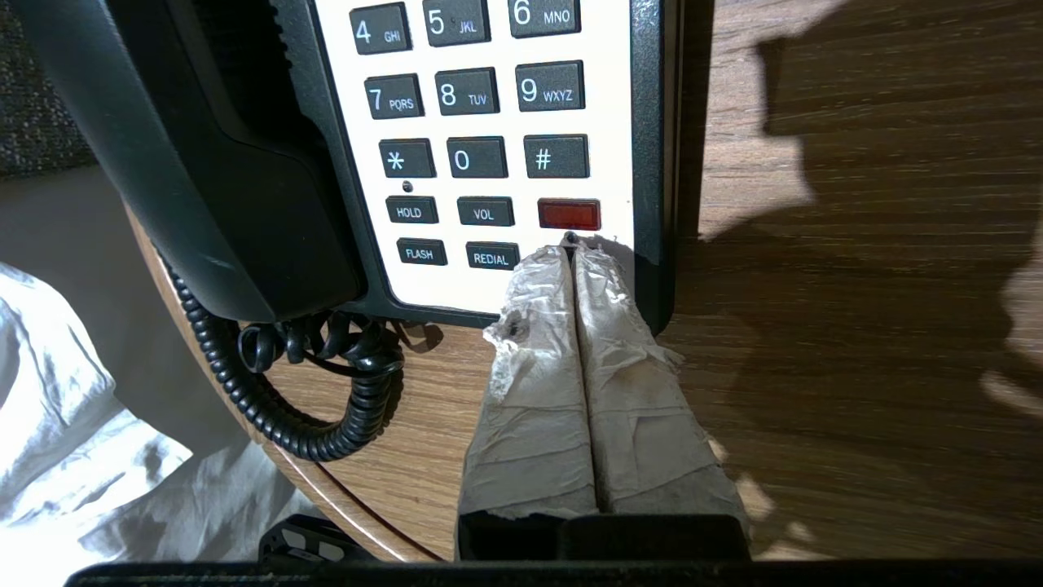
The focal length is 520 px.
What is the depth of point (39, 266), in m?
0.439
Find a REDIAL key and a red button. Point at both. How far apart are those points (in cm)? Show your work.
REDIAL key: at (491, 259), depth ~ 13.4 cm
Red button: at (568, 214), depth ~ 11.9 cm
Offset across the image ~ 2.1 cm
Depth offset = 13.4 - 11.9 = 1.5 cm
Distance = sqrt(offset across the image**2 + depth offset**2) = sqrt(2.1**2 + 1.5**2) = 2.6 cm
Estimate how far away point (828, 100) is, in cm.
11.9
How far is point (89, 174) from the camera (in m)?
0.476
